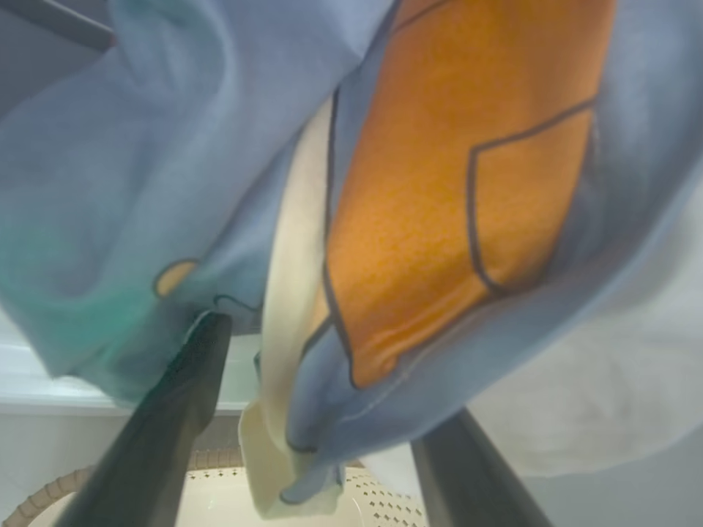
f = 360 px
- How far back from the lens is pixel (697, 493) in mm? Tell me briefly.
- Approximately 451 millimetres.
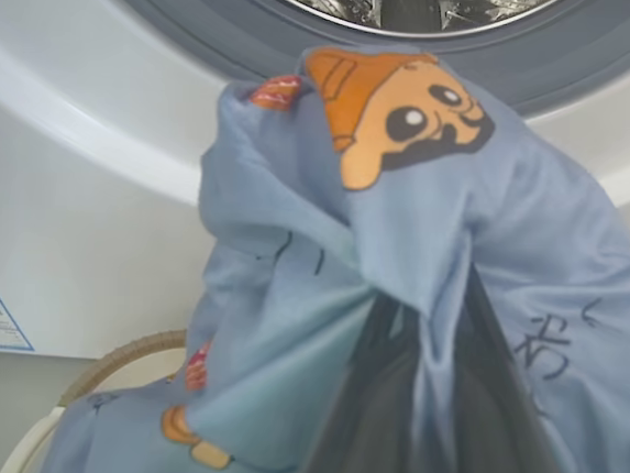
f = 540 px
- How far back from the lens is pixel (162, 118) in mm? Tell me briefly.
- Approximately 309 millimetres.
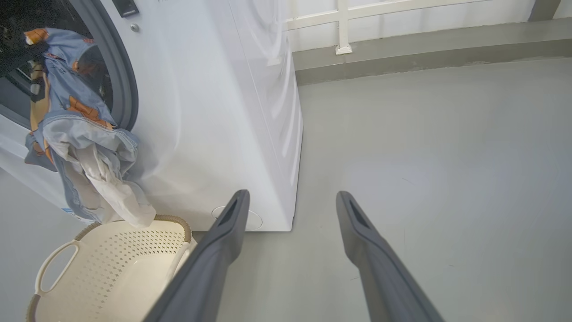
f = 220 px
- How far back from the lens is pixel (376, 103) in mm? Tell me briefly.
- Approximately 785 millimetres.
